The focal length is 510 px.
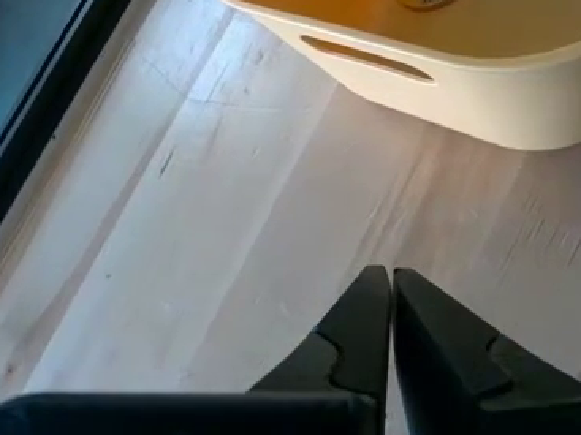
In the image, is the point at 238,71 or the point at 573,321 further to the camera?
the point at 238,71

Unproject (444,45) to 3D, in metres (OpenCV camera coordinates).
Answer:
(0.064, -0.072, 0.205)

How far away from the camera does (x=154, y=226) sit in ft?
0.88

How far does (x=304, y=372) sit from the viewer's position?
6.4 cm

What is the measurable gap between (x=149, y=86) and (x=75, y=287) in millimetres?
120

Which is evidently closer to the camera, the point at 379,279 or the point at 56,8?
the point at 379,279

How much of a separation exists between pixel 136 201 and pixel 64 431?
0.26m

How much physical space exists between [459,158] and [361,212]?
1.75 inches

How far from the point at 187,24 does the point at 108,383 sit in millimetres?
200

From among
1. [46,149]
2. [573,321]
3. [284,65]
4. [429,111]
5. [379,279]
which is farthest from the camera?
[46,149]

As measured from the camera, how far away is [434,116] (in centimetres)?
18.2

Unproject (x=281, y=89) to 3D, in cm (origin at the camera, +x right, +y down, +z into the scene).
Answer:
(-0.4, -6.3, 25.1)

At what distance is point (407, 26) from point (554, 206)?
103mm

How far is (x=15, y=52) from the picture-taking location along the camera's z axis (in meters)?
2.19

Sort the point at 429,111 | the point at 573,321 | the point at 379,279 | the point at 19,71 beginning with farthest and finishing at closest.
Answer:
the point at 19,71 → the point at 429,111 → the point at 573,321 → the point at 379,279

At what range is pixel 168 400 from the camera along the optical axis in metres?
0.04

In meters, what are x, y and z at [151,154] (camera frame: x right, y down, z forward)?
(-0.075, -0.035, 0.288)

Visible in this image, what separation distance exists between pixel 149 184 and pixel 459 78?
0.640 ft

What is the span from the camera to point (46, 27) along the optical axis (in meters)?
2.14

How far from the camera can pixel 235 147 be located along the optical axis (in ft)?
0.84

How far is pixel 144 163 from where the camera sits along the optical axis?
0.943 feet

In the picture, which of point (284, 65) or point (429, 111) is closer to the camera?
point (429, 111)

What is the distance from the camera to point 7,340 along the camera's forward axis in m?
0.30
